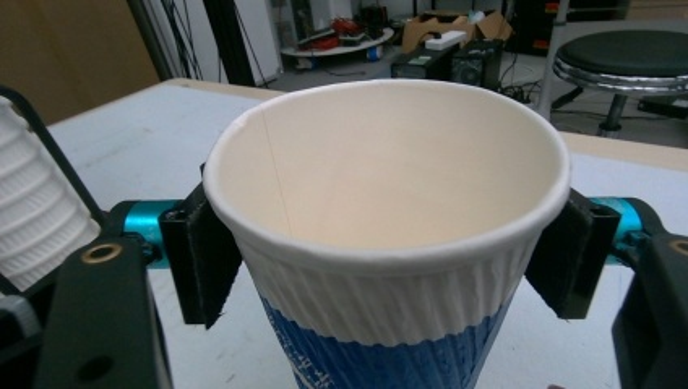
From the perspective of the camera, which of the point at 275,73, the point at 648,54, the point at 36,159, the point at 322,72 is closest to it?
the point at 36,159

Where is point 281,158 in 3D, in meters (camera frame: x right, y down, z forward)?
(-0.016, -0.009, 0.091)

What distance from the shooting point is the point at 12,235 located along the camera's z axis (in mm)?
203

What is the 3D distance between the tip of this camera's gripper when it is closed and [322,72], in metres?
2.79

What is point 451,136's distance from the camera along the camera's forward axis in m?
0.10

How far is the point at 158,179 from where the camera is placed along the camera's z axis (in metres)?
0.34

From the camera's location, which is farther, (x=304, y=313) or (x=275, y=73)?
(x=275, y=73)

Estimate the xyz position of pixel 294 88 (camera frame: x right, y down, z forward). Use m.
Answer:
(-0.352, -0.752, 2.505)

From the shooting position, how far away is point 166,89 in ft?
1.94

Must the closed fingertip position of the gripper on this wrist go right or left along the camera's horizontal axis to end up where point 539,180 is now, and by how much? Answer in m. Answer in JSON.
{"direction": "right", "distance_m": 0.035}

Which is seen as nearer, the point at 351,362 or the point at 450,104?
the point at 351,362

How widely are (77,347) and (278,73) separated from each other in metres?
2.52

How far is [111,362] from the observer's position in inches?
1.79

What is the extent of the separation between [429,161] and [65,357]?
0.291 feet

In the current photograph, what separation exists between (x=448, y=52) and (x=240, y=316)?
1.65m

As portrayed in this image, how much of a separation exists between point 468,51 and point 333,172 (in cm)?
172.3

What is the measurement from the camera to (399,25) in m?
3.02

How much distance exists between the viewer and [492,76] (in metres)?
1.65

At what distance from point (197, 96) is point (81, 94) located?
145.4 centimetres

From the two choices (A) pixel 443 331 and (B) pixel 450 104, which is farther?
(B) pixel 450 104

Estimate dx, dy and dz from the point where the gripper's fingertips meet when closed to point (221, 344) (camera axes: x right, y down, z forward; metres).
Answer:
(-0.074, 0.073, 0.074)

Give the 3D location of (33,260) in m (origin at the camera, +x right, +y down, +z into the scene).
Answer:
(-0.190, 0.040, 0.214)

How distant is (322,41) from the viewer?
9.179ft

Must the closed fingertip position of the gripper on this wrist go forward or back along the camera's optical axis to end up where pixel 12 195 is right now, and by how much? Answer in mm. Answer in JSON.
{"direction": "forward", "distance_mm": 86}

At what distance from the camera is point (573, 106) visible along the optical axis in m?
1.78

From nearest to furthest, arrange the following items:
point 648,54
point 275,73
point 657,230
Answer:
point 657,230
point 648,54
point 275,73
